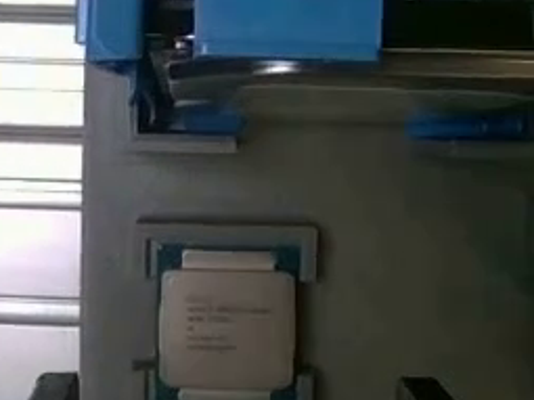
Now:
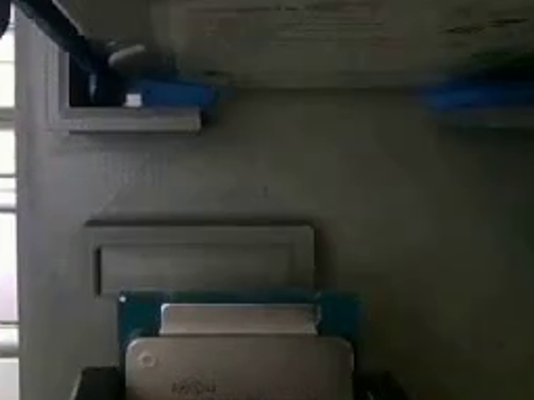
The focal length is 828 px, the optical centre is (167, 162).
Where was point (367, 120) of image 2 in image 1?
[361, 145]
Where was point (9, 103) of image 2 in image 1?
[78, 123]
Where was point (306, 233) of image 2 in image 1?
[311, 232]
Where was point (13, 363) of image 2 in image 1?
[72, 330]
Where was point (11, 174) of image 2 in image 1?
[78, 180]
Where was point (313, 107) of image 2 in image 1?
[318, 134]
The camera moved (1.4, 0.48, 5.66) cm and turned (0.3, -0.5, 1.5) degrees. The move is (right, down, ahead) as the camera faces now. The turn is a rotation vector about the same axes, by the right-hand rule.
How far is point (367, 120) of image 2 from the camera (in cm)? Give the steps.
Same point in image 1: (361, 145)
Lens distortion: small
Corrected for the turn = (361, 145) rotated by (-0.3, 0.5, -1.5) degrees = (368, 144)
Parallax in y = 144 - 120 = 24 px
Pixels from centre = 144 - 162 = -18 px
Depth = (focal length * move down - pixels from centre * move ahead) / parallax = (828 * 0.48 - (-18) * 5.66) / 24 = (397.44 - (-101.88)) / 24 = 499.32 / 24 = 20.8 cm
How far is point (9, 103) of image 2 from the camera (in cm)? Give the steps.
Same point in image 1: (78, 123)
Lens distortion: small
Corrected for the turn = (78, 123) rotated by (-0.3, 0.5, -1.5) degrees = (84, 130)
Parallax in x = 84 - 9 = 75 px
Pixels from centre = 84 - 167 = -83 px
Depth = (focal length * move right - pixels from centre * move ahead) / parallax = (828 * 1.4 - (-83) * 5.66) / 75 = (1159.2 - (-469.78)) / 75 = 1628.98 / 75 = 21.7 cm
